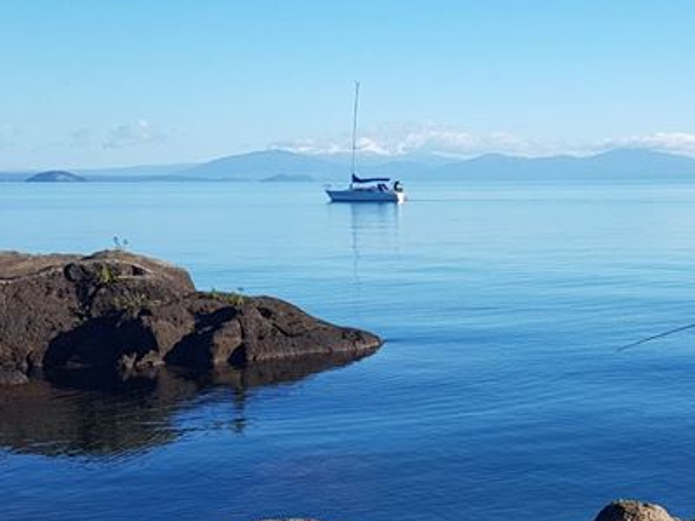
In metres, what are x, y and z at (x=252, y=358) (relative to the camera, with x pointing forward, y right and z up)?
(28.07, -2.18, -2.34)

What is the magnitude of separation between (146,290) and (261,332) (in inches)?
123

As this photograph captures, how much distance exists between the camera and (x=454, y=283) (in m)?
47.2

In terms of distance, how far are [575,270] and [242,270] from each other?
16.0m

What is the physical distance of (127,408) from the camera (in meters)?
23.3

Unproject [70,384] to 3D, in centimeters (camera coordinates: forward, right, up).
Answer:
(2592, -585, -268)

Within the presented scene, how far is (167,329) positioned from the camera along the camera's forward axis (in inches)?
1104

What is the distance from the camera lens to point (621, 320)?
33.7m

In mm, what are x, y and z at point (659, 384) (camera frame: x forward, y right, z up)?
(23923, 6610, -2640)

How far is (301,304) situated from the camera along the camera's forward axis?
41095 millimetres

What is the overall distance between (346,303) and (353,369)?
13.9m

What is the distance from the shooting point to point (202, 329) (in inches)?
1125

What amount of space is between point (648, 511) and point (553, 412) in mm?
13234

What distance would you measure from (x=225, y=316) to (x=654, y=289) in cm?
1970

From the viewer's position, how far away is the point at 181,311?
29.0 meters

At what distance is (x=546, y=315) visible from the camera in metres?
35.5

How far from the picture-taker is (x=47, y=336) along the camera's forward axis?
27899 mm
